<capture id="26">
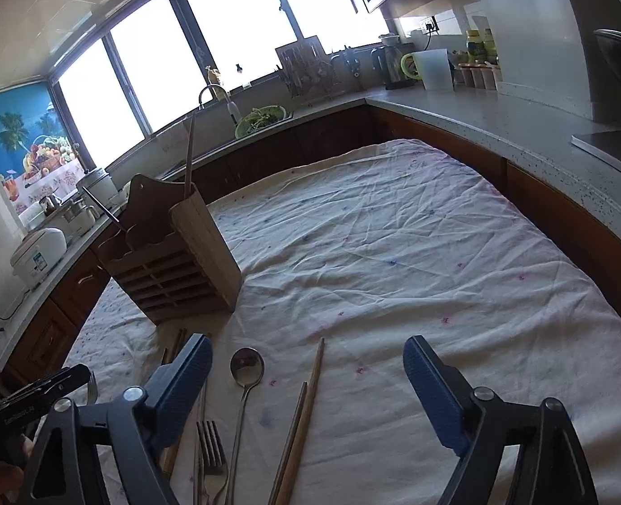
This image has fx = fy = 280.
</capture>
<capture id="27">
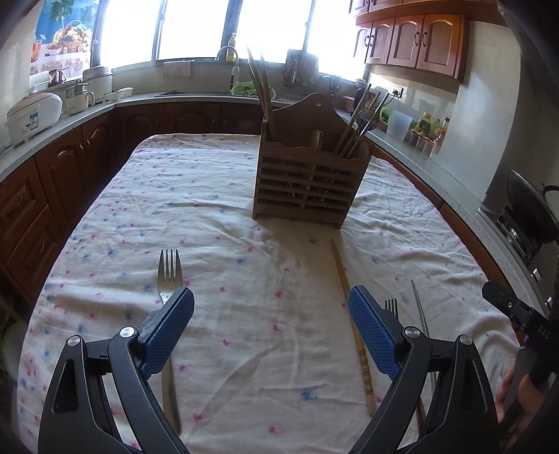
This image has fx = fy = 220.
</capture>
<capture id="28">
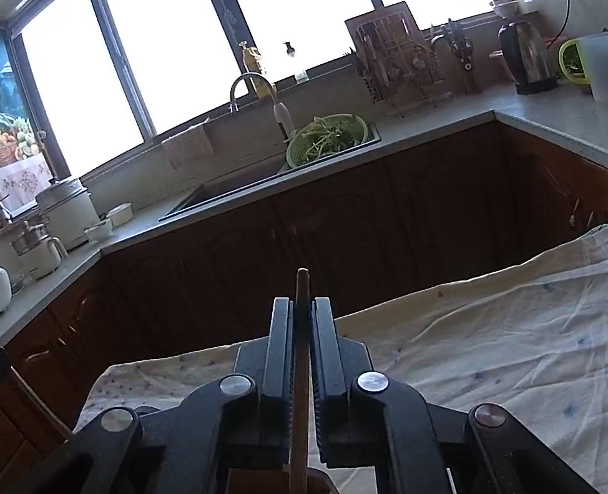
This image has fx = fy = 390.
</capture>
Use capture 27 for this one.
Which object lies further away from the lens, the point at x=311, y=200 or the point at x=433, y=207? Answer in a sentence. Ranking the point at x=311, y=200 and the point at x=433, y=207 by depth, the farther comes out as the point at x=433, y=207.
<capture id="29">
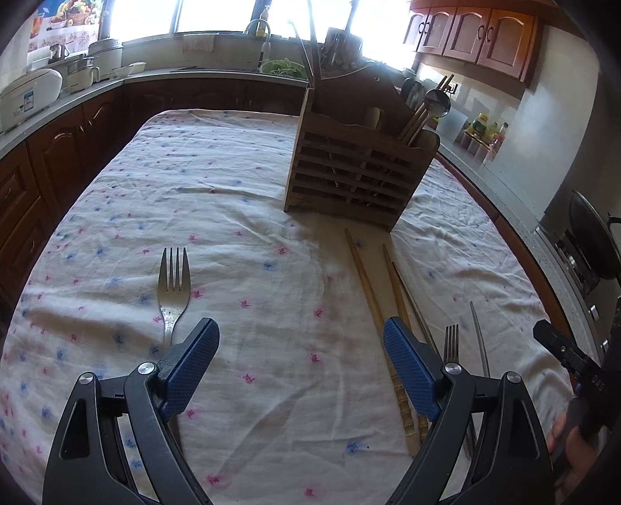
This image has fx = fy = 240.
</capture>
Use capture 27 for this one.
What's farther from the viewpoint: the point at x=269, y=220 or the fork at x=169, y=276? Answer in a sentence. Between the point at x=269, y=220 and the fork at x=169, y=276, the greater distance from the camera belongs to the point at x=269, y=220.
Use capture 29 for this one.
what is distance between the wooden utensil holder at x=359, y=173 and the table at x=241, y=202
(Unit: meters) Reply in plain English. Straight-line distance, the wooden utensil holder at x=359, y=173 to the table at x=241, y=202: 0.133 meters.
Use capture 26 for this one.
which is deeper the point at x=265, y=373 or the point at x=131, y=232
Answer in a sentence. Given the point at x=265, y=373 and the point at x=131, y=232, the farther one from the lens is the point at x=131, y=232.
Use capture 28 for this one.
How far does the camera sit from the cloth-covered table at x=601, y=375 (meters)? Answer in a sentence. The distance from the camera to the cloth-covered table at x=601, y=375 is 0.239 meters.
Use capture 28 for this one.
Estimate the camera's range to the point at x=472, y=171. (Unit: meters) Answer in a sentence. The z-distance from the camera to the point at x=472, y=171 is 1.032 meters.
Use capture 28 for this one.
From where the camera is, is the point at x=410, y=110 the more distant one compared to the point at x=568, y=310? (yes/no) yes
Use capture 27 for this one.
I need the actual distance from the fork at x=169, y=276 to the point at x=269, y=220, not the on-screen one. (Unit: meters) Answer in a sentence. The Euclidean distance from the fork at x=169, y=276 to the point at x=269, y=220 measures 0.161 meters.
